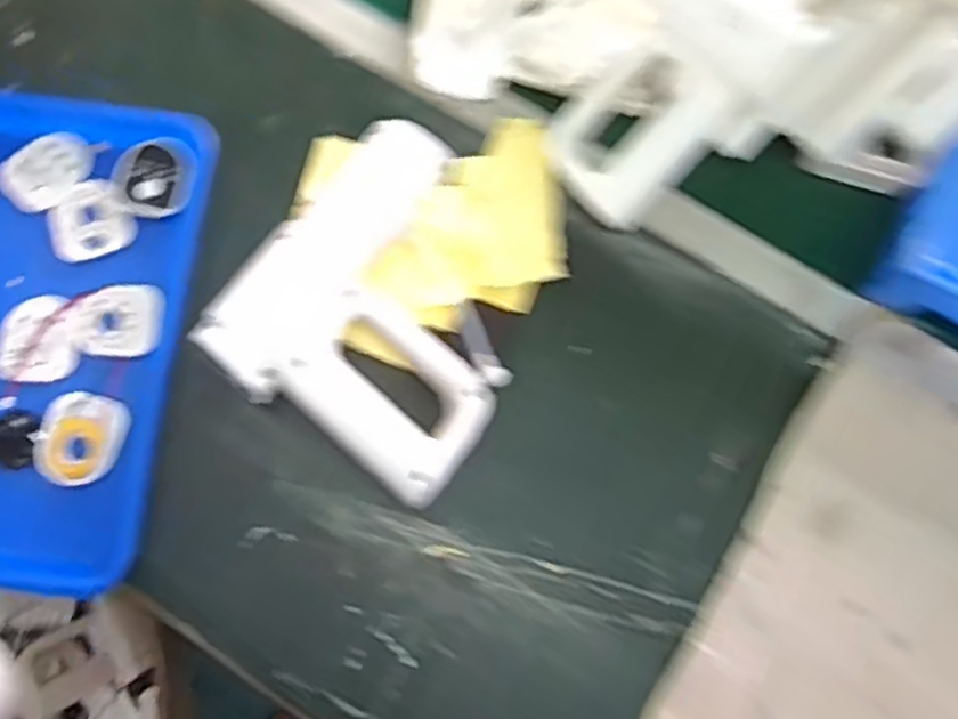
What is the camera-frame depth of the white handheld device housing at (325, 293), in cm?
57.9
